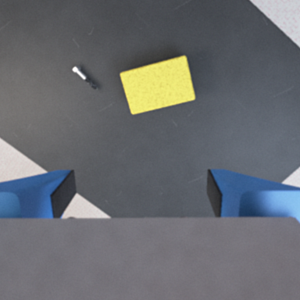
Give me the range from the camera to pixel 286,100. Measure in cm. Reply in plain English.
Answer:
The distance between the lens and pixel 286,100 is 39.5 cm.
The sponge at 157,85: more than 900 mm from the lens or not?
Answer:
No
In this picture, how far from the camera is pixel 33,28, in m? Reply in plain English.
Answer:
Measured from the camera, pixel 33,28 is 0.400 m away.
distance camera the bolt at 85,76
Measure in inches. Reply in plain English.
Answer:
From the lens, the bolt at 85,76 is about 16.2 in away.
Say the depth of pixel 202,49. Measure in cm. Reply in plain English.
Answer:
The camera is separated from pixel 202,49 by 37.9 cm.
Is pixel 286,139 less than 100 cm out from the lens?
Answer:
Yes
